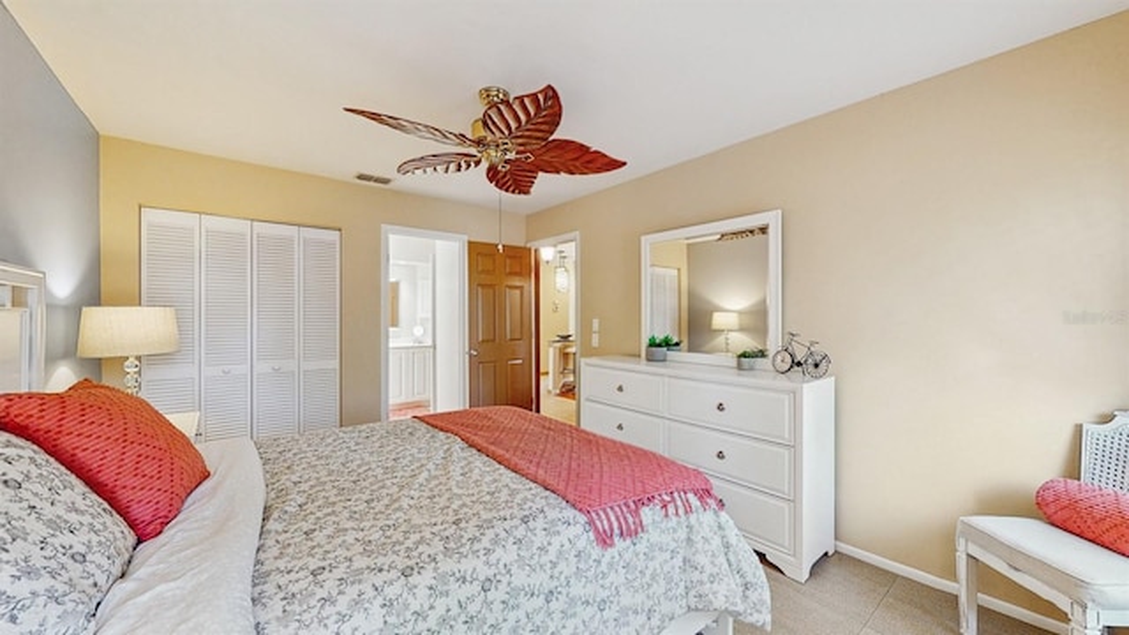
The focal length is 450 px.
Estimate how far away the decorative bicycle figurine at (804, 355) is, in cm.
258.2
